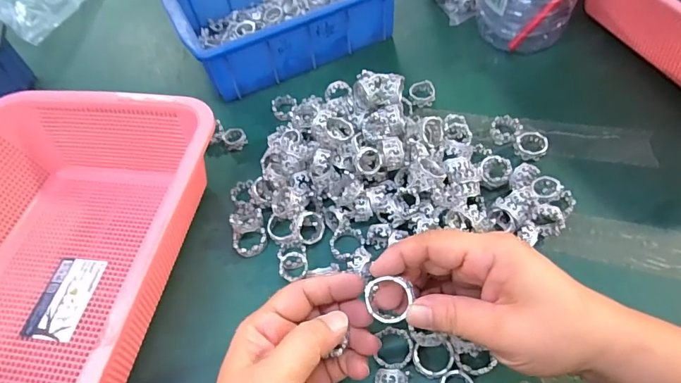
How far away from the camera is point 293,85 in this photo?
0.470 metres

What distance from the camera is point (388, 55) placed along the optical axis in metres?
0.484

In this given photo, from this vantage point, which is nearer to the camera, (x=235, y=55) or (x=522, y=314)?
(x=522, y=314)

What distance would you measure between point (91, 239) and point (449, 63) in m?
0.409

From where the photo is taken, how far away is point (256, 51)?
429mm

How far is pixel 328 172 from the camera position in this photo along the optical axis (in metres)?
0.351

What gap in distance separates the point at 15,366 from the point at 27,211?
14.6 centimetres

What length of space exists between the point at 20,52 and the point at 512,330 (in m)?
0.620

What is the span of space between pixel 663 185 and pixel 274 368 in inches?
14.00

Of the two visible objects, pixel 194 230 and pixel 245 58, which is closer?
pixel 194 230

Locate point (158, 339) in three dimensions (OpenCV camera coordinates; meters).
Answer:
(-0.136, 0.111, 0.309)

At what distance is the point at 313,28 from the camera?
0.443m

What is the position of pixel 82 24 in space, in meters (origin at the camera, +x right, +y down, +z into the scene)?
(-0.363, -0.235, 0.578)

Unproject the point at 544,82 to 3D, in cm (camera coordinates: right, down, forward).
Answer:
(21.6, -11.6, 43.6)

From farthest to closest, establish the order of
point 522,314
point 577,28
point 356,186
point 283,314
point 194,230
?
1. point 577,28
2. point 194,230
3. point 356,186
4. point 283,314
5. point 522,314

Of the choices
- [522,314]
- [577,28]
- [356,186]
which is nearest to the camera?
[522,314]

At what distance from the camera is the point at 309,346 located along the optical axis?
213 mm

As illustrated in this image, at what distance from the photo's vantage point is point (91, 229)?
0.374m

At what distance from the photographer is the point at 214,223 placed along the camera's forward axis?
372mm

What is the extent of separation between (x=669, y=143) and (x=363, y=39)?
0.321 m

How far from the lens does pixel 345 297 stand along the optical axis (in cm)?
25.6

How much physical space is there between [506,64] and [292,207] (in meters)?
0.296

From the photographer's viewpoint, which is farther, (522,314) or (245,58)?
(245,58)
